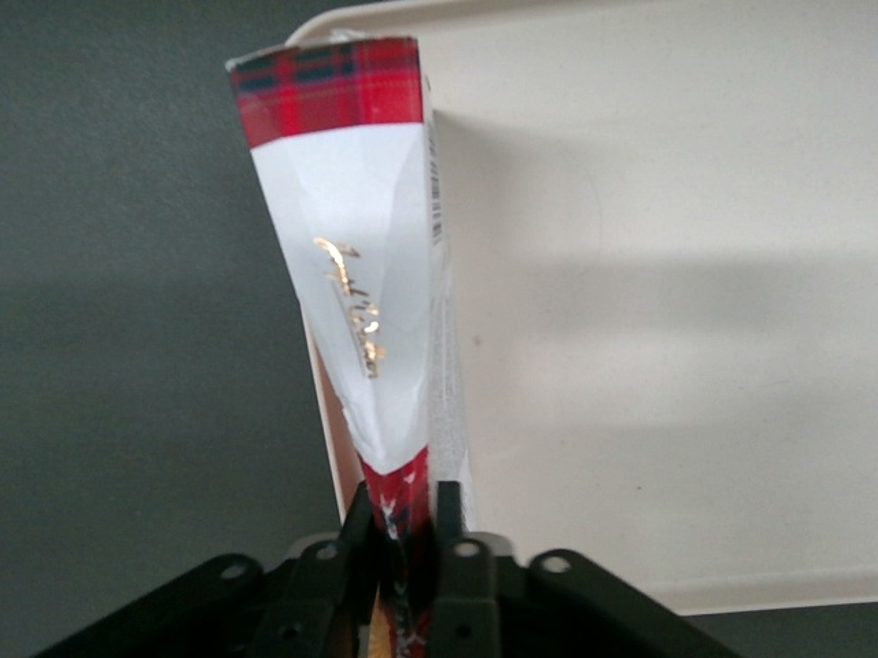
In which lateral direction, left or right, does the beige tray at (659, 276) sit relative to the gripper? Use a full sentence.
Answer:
Relative to the end effector, the beige tray at (659, 276) falls on the right.
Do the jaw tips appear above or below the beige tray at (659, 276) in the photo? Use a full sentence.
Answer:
The jaw tips appear below the beige tray at (659, 276) in the photo.
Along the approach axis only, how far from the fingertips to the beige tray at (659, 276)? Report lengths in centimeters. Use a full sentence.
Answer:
Depth-wise, along the approach, the beige tray at (659, 276) lies in front of the fingers by 6.4 cm.
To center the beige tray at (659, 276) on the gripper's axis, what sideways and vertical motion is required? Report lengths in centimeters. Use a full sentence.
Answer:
To center the beige tray at (659, 276) on the tool axis, the gripper moves 10.0 cm to the right and 6.7 cm up.
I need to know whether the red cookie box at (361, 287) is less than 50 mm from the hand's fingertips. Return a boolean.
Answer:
false
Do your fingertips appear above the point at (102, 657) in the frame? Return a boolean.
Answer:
True.
